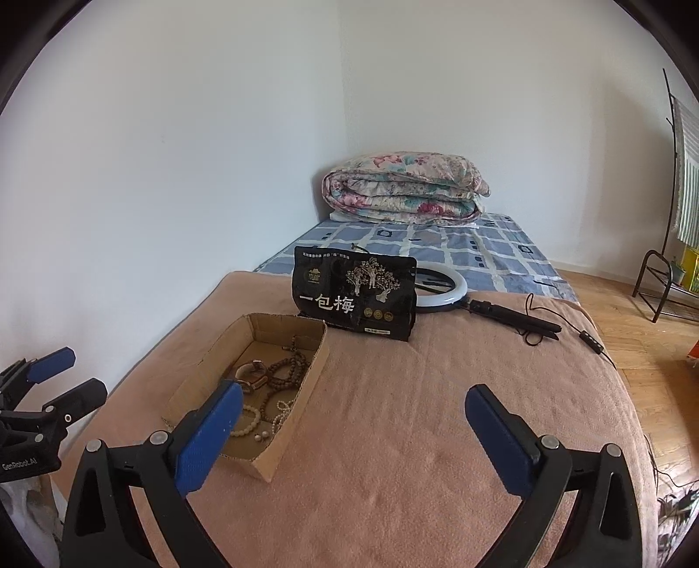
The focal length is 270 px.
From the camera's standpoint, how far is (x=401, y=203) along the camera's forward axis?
1.124m

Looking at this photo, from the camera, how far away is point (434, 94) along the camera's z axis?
45.43 inches

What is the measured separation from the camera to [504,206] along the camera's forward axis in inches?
54.68

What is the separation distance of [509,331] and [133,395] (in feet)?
2.459

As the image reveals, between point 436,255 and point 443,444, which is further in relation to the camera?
point 436,255

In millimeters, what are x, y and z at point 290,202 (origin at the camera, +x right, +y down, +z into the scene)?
(-241, -404, 1000)

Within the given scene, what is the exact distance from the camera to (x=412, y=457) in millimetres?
288

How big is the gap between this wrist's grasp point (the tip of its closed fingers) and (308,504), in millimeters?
226

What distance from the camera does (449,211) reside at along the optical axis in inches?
42.79

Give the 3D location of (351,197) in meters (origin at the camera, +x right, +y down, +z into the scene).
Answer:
(0.003, -0.477, 1.149)

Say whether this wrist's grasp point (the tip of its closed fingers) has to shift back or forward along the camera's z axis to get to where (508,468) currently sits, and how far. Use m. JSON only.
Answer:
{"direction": "back", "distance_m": 0.063}

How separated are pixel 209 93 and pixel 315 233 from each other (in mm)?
724

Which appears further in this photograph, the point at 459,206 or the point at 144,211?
the point at 459,206

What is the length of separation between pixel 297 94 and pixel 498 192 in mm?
1241

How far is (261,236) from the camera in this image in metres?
0.858

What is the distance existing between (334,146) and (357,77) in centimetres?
52.6

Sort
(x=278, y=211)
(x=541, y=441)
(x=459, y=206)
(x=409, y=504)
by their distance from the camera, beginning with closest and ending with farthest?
(x=541, y=441)
(x=409, y=504)
(x=278, y=211)
(x=459, y=206)

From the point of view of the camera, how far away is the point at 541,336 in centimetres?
44.9

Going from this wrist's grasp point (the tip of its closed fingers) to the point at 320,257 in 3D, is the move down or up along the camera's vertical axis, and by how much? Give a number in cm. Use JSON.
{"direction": "up", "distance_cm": 12.2}

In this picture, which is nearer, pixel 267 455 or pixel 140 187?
pixel 267 455

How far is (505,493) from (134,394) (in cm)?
61.1

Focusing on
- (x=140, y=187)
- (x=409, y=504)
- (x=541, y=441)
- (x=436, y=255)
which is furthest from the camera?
(x=436, y=255)

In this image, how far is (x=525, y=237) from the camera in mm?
1020

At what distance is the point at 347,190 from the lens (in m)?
1.168

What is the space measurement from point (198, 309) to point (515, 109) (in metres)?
1.822

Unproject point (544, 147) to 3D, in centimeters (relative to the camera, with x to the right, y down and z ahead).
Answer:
(115.7, -93.4, 109.6)

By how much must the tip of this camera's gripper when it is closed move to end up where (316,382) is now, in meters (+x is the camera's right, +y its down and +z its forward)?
(-0.055, 0.087, 0.276)
